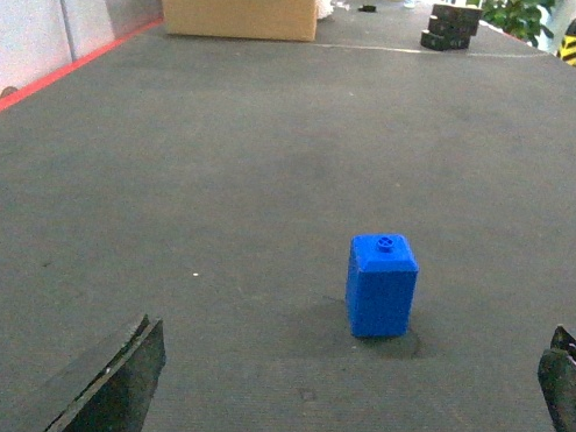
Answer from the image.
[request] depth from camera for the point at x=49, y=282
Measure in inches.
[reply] I'd say 17.0 inches.
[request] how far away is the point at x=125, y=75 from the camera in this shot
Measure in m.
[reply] 1.040 metres, roughly.
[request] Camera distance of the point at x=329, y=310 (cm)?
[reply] Looks like 40.0 centimetres.
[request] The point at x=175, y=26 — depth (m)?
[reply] 1.405 metres, roughly.
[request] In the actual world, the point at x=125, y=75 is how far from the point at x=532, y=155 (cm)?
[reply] 83.3 centimetres
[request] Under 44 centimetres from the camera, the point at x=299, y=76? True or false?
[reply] False
